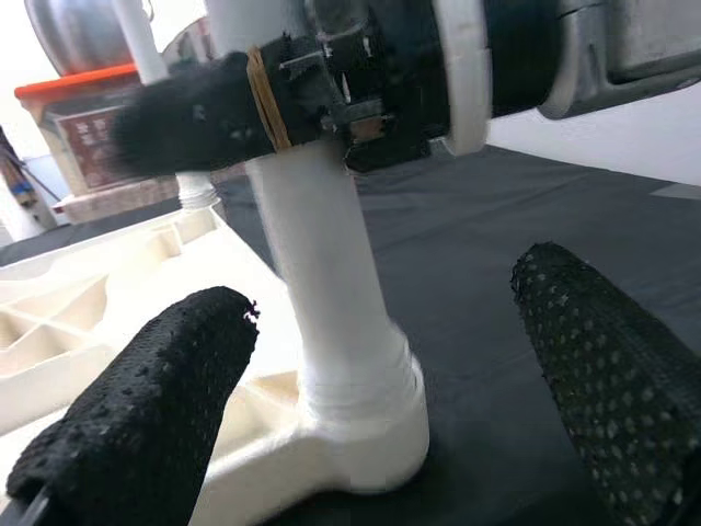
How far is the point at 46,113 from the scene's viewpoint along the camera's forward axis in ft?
3.346

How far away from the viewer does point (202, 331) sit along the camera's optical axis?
0.255 ft

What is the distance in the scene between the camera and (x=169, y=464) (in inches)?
2.46

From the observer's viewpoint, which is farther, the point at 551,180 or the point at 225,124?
the point at 551,180

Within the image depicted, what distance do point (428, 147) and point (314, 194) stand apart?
4.1 cm

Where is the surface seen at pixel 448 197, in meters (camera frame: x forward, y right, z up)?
(0.500, 0.104, 0.067)

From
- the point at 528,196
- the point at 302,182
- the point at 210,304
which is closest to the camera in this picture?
the point at 210,304

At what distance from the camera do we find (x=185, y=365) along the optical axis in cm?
6.9

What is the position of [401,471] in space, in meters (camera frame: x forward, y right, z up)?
(0.179, 0.019, -0.086)

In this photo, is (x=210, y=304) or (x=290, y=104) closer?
(x=210, y=304)

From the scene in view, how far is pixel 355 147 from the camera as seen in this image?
4.97 inches

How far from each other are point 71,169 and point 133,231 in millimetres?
756

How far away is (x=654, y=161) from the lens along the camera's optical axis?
1.456 ft

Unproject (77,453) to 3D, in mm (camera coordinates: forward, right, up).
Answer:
(53, -33, -24)

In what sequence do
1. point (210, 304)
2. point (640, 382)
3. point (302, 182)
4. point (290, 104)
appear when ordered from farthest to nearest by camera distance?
point (302, 182)
point (290, 104)
point (210, 304)
point (640, 382)

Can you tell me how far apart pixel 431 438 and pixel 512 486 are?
0.128ft

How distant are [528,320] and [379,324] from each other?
0.283 feet

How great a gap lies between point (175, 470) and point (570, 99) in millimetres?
117

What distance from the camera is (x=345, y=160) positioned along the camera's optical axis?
0.136 metres

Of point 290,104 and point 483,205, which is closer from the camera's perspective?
point 290,104

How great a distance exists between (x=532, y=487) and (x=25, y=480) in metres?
0.167

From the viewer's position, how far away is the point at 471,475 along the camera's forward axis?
177 millimetres

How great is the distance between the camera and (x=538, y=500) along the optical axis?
0.163 meters
